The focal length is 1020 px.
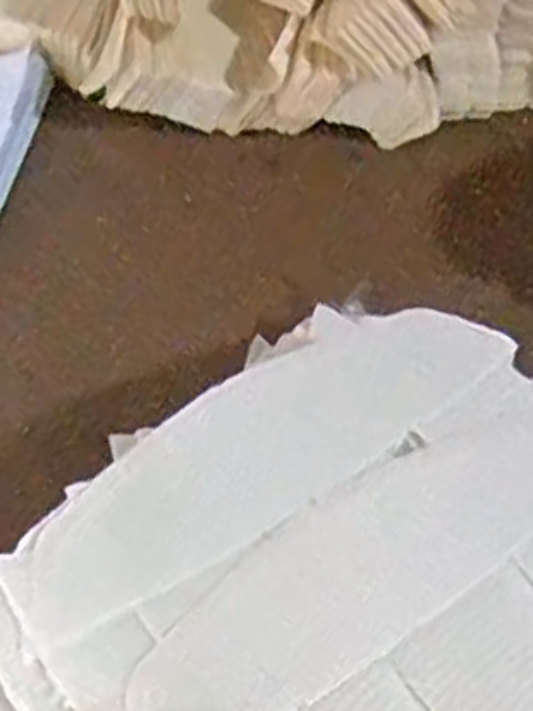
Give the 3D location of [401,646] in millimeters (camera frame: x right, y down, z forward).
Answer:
(40, 87, 298)

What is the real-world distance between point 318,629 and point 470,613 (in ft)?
0.153

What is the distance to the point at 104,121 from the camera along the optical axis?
19.98 inches

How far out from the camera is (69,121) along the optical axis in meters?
0.507

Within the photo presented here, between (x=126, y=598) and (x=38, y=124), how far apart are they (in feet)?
0.923

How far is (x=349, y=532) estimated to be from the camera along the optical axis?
0.316 m

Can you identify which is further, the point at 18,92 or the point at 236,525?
the point at 18,92

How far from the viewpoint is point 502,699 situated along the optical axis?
291mm

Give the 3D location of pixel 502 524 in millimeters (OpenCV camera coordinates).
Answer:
(75, 53, 318)

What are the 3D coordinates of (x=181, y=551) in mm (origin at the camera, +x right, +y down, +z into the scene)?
(-26, 60, 309)

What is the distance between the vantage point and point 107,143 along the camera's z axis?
50.6cm

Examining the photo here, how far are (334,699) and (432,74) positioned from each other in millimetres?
317

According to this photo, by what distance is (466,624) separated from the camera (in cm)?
30.2

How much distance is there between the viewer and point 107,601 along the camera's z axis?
0.299 m

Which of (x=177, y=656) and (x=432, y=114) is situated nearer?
(x=177, y=656)

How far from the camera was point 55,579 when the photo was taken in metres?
0.300

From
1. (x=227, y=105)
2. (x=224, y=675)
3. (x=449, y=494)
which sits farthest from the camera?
(x=227, y=105)

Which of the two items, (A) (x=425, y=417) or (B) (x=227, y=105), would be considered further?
(B) (x=227, y=105)

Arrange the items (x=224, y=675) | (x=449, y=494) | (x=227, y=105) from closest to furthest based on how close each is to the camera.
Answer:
1. (x=224, y=675)
2. (x=449, y=494)
3. (x=227, y=105)

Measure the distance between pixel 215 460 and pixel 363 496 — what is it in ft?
0.159

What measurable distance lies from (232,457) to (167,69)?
21.4 cm

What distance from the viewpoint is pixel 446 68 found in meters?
0.493

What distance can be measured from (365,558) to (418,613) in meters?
0.023
